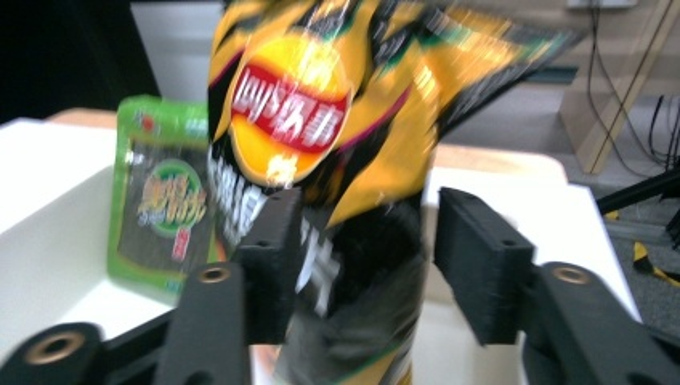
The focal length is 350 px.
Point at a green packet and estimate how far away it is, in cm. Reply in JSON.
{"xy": [164, 199], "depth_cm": 24.0}
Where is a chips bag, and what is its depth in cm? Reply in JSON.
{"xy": [305, 113], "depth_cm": 9.9}
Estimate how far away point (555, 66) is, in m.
1.148
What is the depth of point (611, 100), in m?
1.137
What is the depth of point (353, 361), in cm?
13.0
